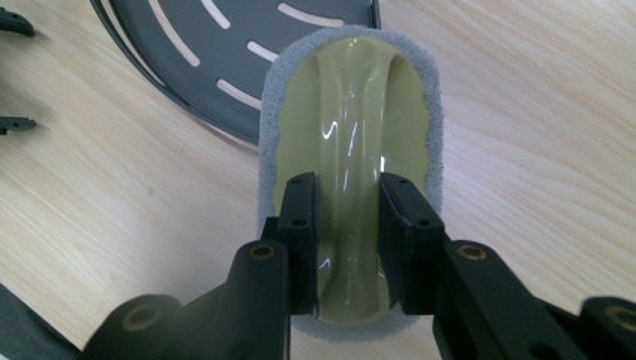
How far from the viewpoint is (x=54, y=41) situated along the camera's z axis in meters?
0.282

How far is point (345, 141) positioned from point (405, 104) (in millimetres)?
33

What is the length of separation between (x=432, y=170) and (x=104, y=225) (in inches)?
11.07

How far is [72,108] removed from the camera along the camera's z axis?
0.927 feet

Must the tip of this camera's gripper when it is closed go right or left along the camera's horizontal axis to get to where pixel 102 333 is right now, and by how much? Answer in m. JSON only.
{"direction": "left", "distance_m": 0.045}

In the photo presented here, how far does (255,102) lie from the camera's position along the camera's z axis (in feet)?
0.882

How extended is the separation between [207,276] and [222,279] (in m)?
0.013

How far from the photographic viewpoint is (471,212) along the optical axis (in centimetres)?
25.7

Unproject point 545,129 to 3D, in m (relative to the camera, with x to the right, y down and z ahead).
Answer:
(0.180, -0.040, 0.254)

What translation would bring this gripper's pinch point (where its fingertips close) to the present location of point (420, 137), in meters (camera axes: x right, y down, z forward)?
(0.029, -0.024, 0.008)

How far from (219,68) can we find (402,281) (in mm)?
247

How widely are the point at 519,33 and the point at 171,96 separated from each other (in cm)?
28.2

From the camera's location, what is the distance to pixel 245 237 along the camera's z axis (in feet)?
0.888

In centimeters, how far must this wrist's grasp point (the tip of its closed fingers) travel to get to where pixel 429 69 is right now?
6.3

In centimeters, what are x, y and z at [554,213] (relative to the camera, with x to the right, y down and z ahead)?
(18.6, 2.6, 25.3)

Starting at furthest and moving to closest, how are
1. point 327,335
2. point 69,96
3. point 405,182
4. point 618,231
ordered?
point 69,96, point 618,231, point 327,335, point 405,182

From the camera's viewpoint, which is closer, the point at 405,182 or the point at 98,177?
the point at 405,182

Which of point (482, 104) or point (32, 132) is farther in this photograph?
point (32, 132)

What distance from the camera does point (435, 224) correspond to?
0.248 feet

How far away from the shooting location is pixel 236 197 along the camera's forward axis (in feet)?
0.890

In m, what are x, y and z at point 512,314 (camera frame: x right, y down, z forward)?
(0.032, 0.022, 0.053)

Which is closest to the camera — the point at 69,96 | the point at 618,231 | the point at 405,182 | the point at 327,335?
the point at 405,182

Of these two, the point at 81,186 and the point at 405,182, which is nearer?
the point at 405,182

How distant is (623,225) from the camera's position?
250 mm

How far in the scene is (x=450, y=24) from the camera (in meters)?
0.259

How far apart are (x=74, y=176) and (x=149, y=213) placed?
7.7 cm

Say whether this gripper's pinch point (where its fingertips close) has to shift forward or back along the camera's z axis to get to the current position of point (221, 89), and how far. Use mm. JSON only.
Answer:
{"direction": "forward", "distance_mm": 159}
